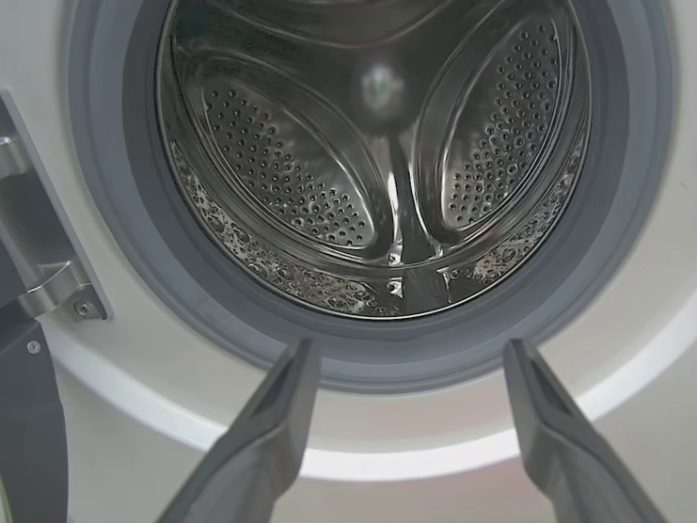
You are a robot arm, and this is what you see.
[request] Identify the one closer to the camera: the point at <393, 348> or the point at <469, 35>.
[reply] point at <393, 348>
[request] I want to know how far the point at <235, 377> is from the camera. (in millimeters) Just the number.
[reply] 344
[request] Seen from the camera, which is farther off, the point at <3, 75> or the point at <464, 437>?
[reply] point at <464, 437>
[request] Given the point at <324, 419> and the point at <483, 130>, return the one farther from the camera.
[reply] point at <483, 130>
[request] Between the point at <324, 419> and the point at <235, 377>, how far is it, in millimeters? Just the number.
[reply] 75
